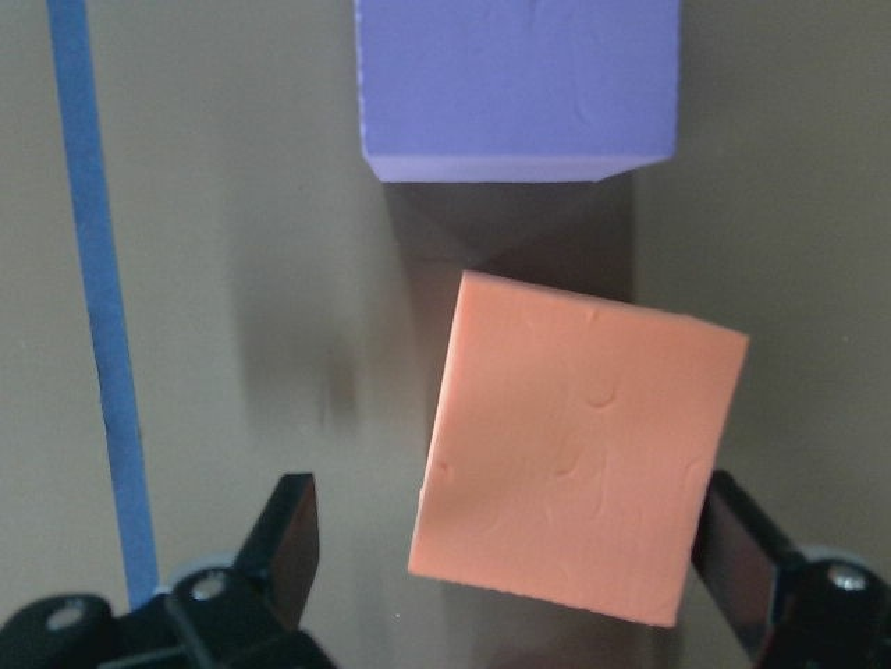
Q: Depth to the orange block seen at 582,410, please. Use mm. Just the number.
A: 137
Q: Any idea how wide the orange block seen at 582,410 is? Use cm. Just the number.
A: 5.9
